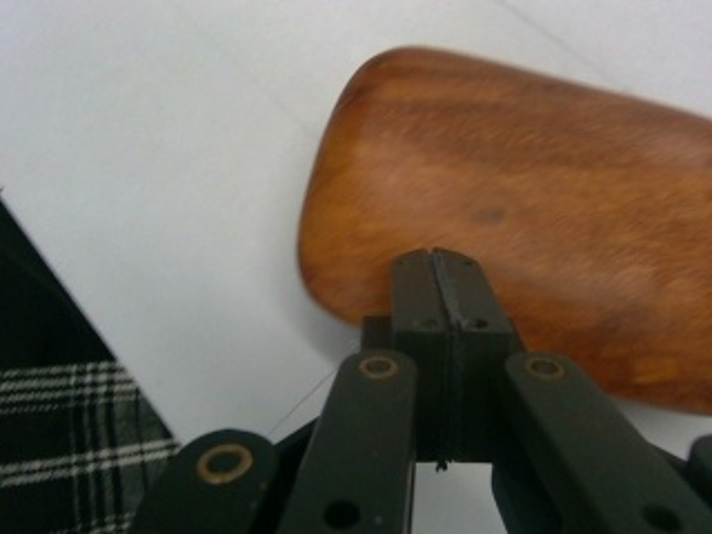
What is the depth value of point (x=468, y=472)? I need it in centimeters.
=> 15 centimeters
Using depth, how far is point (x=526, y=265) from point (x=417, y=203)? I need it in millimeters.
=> 31 millimeters
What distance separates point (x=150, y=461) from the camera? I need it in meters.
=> 0.19 meters
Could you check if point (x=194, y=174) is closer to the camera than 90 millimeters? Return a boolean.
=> False
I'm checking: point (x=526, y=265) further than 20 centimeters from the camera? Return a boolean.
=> False
